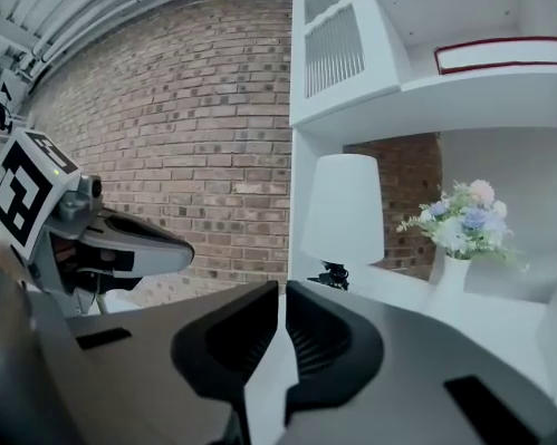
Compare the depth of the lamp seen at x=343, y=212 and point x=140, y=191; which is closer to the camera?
lamp seen at x=343, y=212
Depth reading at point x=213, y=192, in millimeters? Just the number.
713
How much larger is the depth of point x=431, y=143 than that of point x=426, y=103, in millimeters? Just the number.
419
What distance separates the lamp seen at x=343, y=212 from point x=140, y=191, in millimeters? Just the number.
951
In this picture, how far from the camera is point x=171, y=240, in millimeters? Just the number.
151
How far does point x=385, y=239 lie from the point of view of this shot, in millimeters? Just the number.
722
